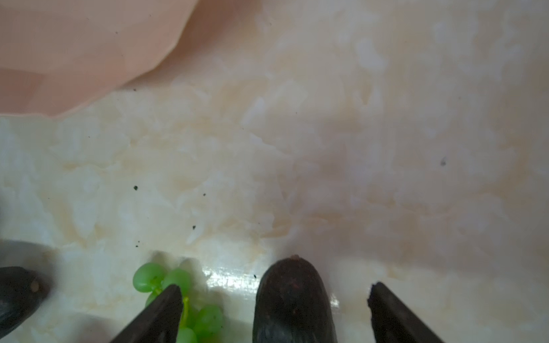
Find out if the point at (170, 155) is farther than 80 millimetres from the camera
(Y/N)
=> Y
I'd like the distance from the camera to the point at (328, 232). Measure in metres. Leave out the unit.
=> 0.156
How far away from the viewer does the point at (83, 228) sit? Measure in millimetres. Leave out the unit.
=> 186
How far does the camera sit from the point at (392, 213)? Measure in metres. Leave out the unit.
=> 0.150
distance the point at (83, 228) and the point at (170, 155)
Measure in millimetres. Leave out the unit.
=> 96
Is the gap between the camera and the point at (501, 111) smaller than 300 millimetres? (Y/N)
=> Y
